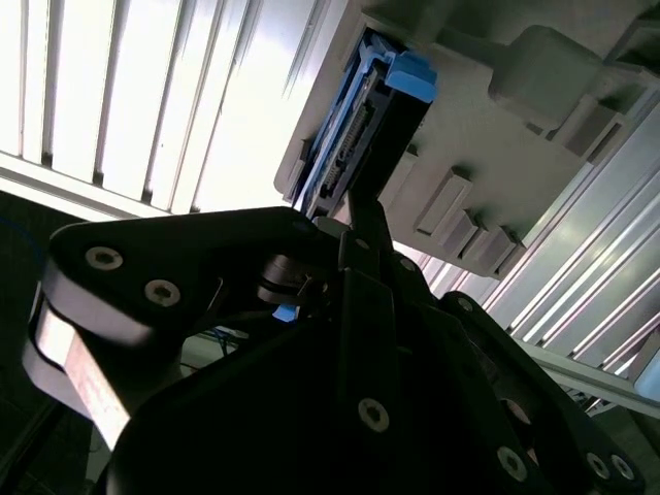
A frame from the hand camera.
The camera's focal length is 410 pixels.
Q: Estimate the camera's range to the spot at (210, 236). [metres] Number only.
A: 0.095
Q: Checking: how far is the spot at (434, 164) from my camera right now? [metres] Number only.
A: 0.305
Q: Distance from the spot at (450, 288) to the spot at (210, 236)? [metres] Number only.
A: 0.315
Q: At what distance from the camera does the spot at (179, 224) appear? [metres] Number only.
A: 0.094
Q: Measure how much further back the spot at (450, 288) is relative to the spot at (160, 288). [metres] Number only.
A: 0.299
